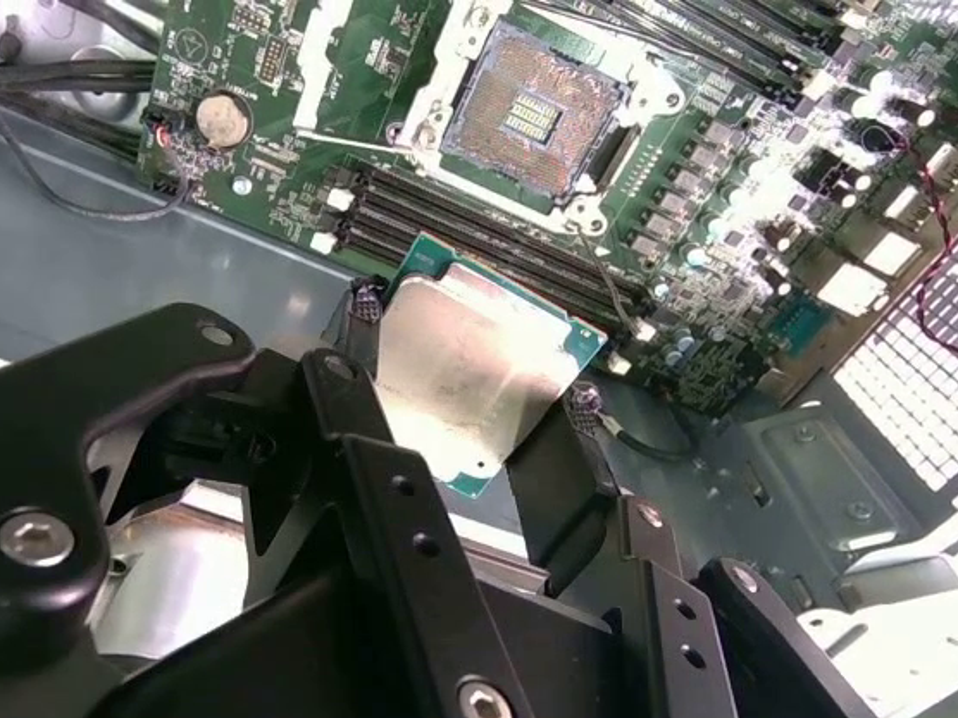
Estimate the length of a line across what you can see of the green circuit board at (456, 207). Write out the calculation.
Physical span ≈ 28.6 cm
Edge pixels: (205, 207), (883, 207)
Span in the image = 883 - 205 = 678 px
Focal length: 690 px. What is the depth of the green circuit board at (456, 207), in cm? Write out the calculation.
Distance from the camera = focal length × physical span / span in the image = 690 × 28.6 / 678 = 29.1 cm
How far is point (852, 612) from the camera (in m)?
0.216
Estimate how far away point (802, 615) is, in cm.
21.9
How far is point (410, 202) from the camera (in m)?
0.291
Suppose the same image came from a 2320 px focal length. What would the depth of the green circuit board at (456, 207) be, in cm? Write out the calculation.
Distance from the camera = focal length × physical span / span in the image = 2320 × 28.6 / 678 = 97.9 cm
